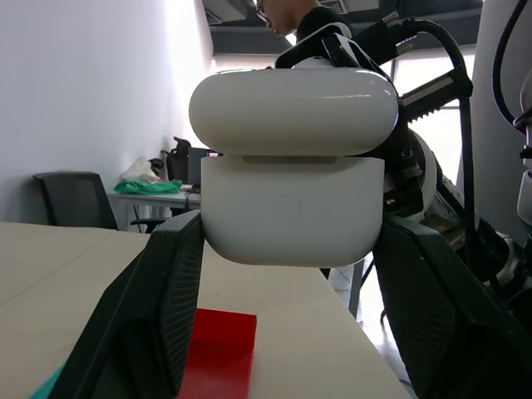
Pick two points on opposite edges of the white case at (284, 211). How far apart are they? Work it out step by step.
Actual span ≈ 5.0 cm
Edges: (201, 210), (381, 213)
Span in the image = √((381 − 201)² + (213 − 210)²) = 180 px
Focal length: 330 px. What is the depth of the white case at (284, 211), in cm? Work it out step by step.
Distance = focal length × actual span / span in the image = 330 × 5.0 / 180 = 9.2 cm
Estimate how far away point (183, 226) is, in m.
0.083
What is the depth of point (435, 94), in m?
0.150
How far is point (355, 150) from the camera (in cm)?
8.1
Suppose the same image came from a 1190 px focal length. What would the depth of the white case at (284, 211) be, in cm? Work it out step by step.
Distance = focal length × actual span / span in the image = 1190 × 5.0 / 180 = 33.1 cm
